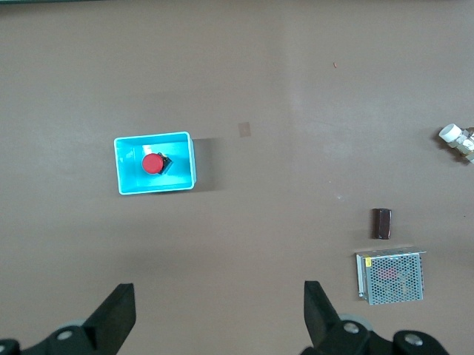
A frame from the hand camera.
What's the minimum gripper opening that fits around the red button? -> 38 millimetres
